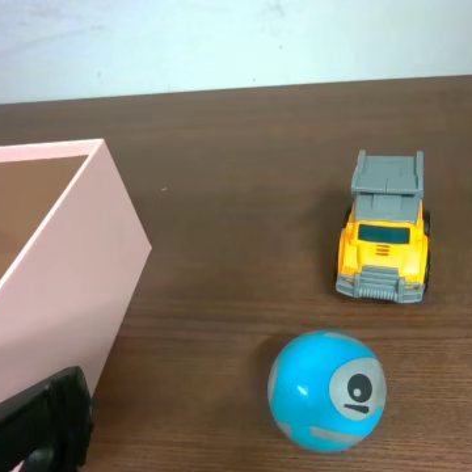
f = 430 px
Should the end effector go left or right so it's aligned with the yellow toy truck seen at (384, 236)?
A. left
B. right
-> B. right
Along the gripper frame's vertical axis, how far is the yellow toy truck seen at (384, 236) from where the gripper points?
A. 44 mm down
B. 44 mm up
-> A. 44 mm down
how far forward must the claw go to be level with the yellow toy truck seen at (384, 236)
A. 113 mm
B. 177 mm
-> B. 177 mm
